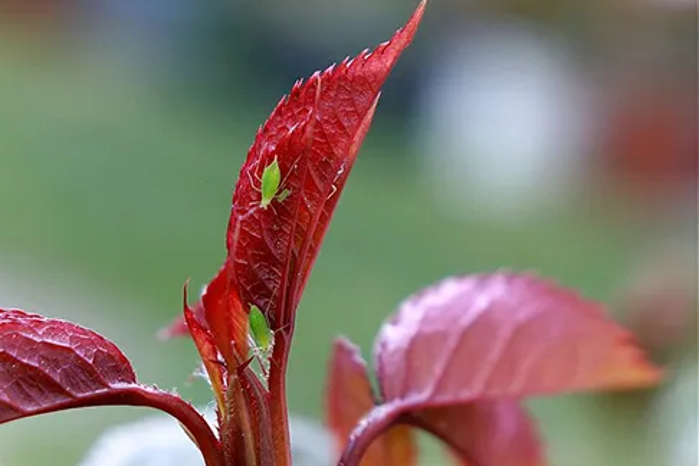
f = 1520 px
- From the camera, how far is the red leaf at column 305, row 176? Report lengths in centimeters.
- 8.5 cm
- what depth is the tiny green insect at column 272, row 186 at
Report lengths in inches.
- 3.3 in
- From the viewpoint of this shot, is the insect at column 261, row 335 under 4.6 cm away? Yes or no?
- no
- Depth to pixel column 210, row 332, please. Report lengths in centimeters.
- 8.9 cm
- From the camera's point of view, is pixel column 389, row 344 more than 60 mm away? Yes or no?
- yes
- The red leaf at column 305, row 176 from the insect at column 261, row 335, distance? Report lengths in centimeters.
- 1.0 cm
